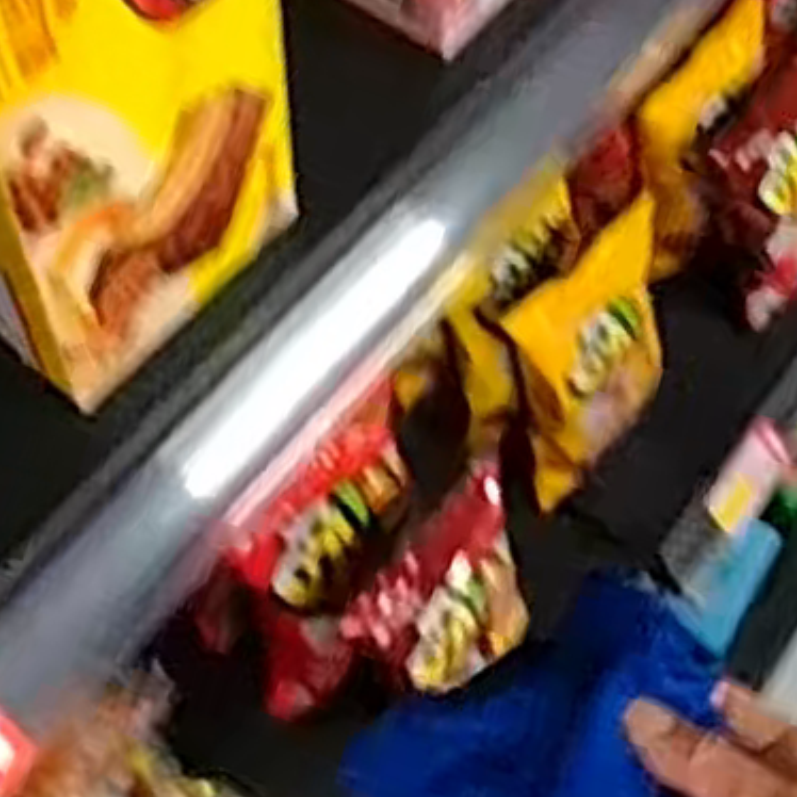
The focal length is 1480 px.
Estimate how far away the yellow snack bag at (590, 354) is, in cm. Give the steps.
Edge pixels: (645, 193), (543, 513)
Actual size ≈ 24.4 cm
Apparent size = √((645 − 543)² + (513 − 193)²) = 336 px
Distance from the camera = focal length × actual size / apparent size = 1480 × 24.4 / 336 = 107.5 cm
